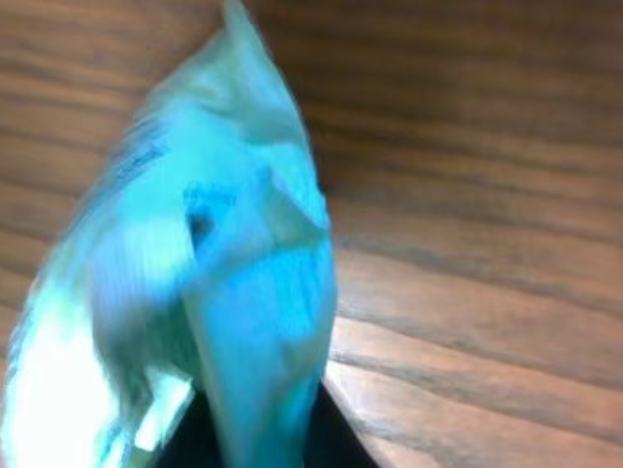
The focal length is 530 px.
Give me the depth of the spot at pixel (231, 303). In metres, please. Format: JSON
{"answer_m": 0.09}
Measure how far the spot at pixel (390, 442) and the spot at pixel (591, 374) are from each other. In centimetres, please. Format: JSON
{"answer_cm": 5}
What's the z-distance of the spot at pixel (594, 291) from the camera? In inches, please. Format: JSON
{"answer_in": 5}
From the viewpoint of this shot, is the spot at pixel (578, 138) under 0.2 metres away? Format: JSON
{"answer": true}
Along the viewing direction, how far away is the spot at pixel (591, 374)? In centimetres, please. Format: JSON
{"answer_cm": 14}
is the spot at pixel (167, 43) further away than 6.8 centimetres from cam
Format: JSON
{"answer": true}
